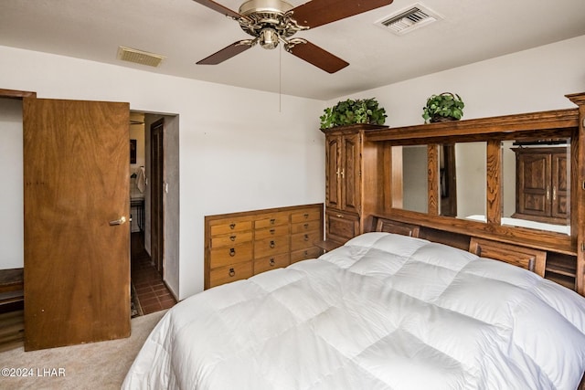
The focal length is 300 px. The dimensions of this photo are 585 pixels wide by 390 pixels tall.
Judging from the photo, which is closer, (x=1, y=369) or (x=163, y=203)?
(x=1, y=369)

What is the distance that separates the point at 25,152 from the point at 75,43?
94 centimetres

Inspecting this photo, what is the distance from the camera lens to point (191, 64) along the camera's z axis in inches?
110

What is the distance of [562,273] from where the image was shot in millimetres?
1985

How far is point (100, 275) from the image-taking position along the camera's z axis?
2.56 metres

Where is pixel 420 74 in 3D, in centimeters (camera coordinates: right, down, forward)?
(132, -125, 308)

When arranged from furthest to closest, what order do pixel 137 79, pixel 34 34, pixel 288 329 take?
pixel 137 79 > pixel 34 34 > pixel 288 329

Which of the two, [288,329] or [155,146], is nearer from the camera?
[288,329]

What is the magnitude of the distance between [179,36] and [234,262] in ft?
7.80

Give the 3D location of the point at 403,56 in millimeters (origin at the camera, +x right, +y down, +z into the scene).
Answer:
(958, -1199, 2572)

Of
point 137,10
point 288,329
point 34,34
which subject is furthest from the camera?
point 34,34

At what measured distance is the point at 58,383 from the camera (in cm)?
207

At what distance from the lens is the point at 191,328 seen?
1.52 m

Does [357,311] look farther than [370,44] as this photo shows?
No

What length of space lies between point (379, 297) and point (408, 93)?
2409 millimetres

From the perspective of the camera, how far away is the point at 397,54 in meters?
2.53

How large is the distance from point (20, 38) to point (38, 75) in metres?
0.34

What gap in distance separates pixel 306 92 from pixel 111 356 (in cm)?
341

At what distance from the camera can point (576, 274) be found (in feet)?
6.17

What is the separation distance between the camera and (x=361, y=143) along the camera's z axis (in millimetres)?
3207

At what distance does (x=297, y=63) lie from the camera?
275 cm

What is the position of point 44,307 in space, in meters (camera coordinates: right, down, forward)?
(-2.01, 0.91, 2.42)

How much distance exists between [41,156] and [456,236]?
3.55m
